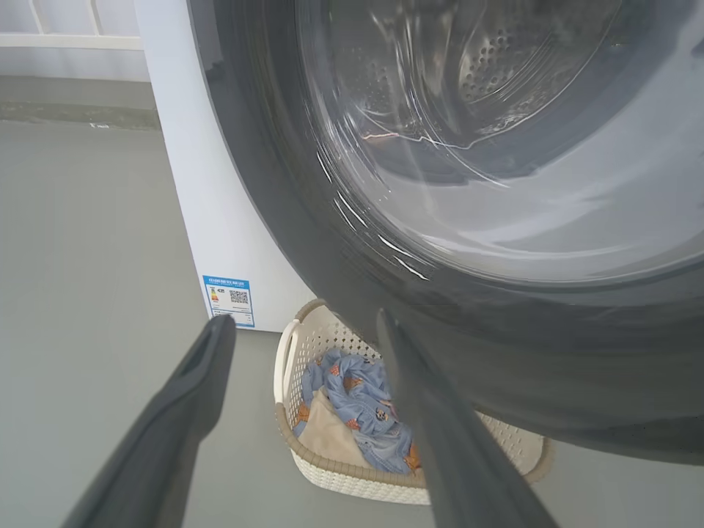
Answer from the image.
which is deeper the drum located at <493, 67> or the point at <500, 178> point at <500, 178>
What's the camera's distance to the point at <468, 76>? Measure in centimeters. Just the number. 35.3
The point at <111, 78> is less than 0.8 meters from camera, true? No
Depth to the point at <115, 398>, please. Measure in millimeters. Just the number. 467
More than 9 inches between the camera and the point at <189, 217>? Yes
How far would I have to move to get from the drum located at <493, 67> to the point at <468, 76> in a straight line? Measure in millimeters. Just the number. 22
